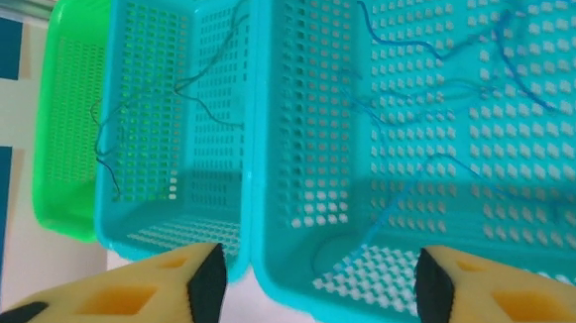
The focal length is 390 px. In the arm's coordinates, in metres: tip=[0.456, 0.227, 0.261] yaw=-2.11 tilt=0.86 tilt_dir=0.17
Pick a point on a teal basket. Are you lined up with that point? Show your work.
Teal basket: pixel (525, 187)
Spot straight below the gripper: (516, 210)
Offset right in the image ≈ 0.008 m
Offset up in the image ≈ 0.016 m
Image right, in the arm's axes = (cos(yaw), sin(yaw)) = (cos(-2.11), sin(-2.11)) = (-0.513, -0.858)
Image up, in the arm's axes = (-sin(yaw), cos(yaw)) = (0.858, -0.513)
Move = offset right × image right + offset up × image up = 0.008 × (-0.513, -0.858) + 0.016 × (0.858, -0.513) = (0.010, -0.015) m
Goal = tip + move = (0.456, 0.227) + (0.010, -0.015) = (0.466, 0.212) m
Distance to move = √(0.010² + (-0.015)²) = 0.018 m
Lined up (within 0.02 m)? 0.018 < 0.02, so yes
